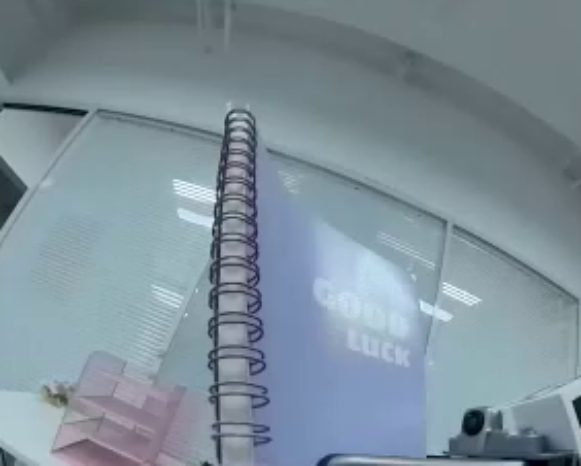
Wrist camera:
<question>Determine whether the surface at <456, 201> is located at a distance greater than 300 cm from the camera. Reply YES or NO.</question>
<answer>NO.</answer>
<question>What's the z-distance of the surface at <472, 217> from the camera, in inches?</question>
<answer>68.6</answer>
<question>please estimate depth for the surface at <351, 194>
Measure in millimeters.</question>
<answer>1655</answer>
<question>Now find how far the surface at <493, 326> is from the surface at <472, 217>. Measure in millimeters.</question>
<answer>637</answer>
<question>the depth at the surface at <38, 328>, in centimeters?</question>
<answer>106.9</answer>
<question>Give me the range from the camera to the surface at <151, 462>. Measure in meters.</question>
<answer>0.534</answer>
